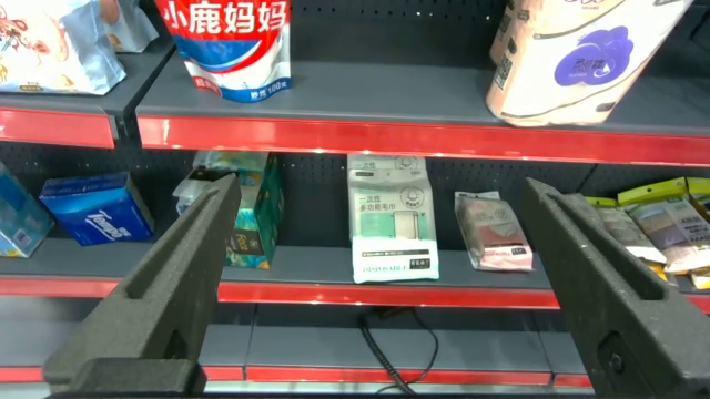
* **the point at (487,196) camera distance (cm):** 84.0
* **excess range of the point at (58,184) relative to the point at (575,87) (cm):** 26.2
* **distance camera to the point at (476,78) (cm):** 51.0
* **est. distance the point at (575,87) to the point at (460,170) (cm):** 43.2
* **farther target (the point at (68,207), the point at (460,170)):** point at (460,170)
* **point-to-point distance the point at (68,207)–the point at (58,184) (cm):** 5.2
* **the point at (118,110) depth value (cm):** 41.3
* **d(the point at (118,110), the point at (476,78)) (cm):** 45.6
